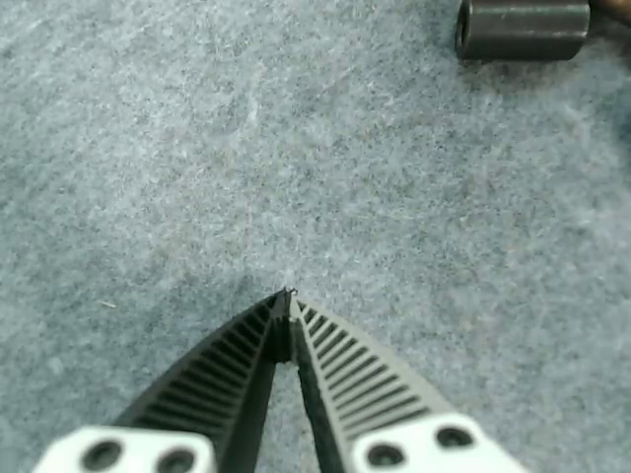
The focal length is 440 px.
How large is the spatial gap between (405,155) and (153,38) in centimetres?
9.6

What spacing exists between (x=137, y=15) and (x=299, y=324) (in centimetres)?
12.4

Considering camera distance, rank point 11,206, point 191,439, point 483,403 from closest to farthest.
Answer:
1. point 191,439
2. point 483,403
3. point 11,206

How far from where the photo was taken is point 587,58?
142mm

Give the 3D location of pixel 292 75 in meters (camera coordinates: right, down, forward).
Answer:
(-0.008, -0.054, 0.149)

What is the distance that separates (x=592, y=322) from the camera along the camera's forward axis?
0.435ft

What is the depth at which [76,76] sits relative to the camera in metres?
0.157

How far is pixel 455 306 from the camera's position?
0.449 feet

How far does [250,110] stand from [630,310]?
5.23 inches

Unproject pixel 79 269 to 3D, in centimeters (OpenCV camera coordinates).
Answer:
(-7.9, 1.1, 14.9)

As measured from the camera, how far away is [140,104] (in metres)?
0.153

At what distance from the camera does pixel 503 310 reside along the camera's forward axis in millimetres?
135

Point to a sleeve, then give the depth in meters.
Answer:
(521, 27), 0.130 meters

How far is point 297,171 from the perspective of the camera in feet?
0.478

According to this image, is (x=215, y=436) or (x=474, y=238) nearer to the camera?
(x=215, y=436)

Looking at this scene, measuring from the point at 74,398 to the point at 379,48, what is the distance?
151 millimetres

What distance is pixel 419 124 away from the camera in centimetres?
14.4

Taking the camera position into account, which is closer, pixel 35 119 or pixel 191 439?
pixel 191 439
